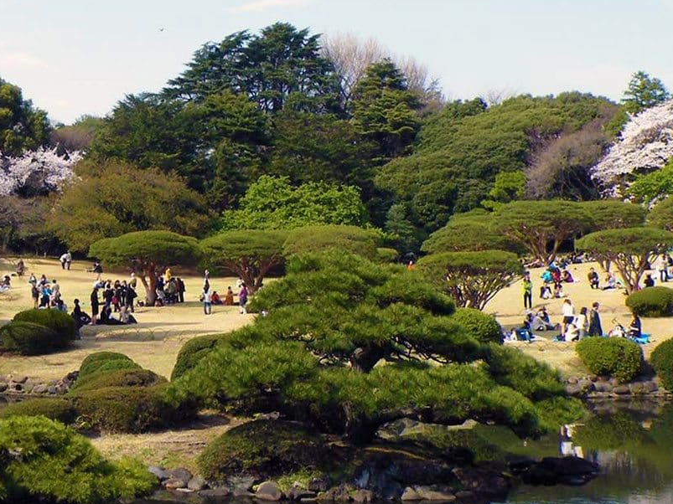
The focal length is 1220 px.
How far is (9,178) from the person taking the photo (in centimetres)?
6034

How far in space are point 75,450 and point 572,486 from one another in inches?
309

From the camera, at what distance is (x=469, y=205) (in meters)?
60.8

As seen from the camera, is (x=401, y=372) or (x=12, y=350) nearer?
(x=401, y=372)

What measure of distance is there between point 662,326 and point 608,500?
1684cm

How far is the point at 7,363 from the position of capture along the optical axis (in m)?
30.0

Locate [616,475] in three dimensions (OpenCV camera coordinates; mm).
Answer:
(4348, 3493, 19275)

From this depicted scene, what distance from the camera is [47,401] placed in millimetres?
20350

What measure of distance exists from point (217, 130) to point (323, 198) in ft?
26.0

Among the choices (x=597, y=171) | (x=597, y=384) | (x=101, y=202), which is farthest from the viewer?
(x=597, y=171)

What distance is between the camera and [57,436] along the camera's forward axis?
14.6 m

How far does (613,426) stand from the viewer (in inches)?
952

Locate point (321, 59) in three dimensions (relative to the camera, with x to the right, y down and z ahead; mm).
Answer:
(-1001, -11968, 76437)

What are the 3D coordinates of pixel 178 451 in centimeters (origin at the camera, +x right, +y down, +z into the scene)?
(-250, 316, 1900)

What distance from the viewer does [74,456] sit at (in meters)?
14.5

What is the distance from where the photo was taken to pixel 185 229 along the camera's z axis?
2046 inches

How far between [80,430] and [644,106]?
5227 centimetres

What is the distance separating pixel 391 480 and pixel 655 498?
377 cm

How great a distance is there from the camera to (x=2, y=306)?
4263cm

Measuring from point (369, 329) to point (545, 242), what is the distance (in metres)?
32.2

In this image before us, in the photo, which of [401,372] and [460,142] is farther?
[460,142]

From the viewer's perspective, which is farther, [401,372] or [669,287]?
[669,287]

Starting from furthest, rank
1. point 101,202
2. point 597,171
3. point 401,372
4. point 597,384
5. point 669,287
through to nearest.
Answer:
1. point 597,171
2. point 101,202
3. point 669,287
4. point 597,384
5. point 401,372
